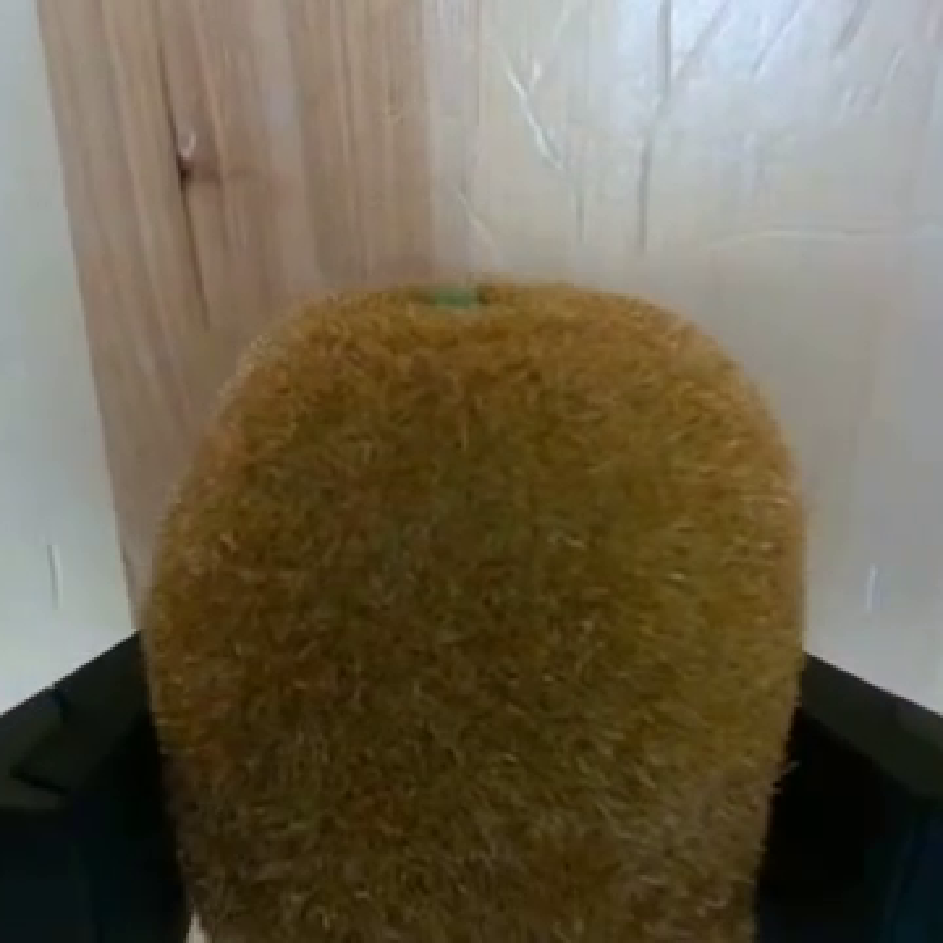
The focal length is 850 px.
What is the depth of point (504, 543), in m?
0.07
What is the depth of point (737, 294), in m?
0.09
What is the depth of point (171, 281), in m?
0.09
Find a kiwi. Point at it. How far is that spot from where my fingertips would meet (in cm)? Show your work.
Where the fingertips would meet: at (445, 620), depth ≈ 10.9 cm
Kiwi: at (472, 616), depth ≈ 6.6 cm
Forward = object depth - fingertip depth = 6.6 - 10.9 = -4.3 cm
Right of the fingertips ≈ -0.2 cm
Down from the fingertips ≈ -0.8 cm
Total distance = sqrt(forward^2 + right^2 + down^2) = sqrt((-4.3)^2 + (-0.2)^2 + (-0.8)^2) = 4.4 cm
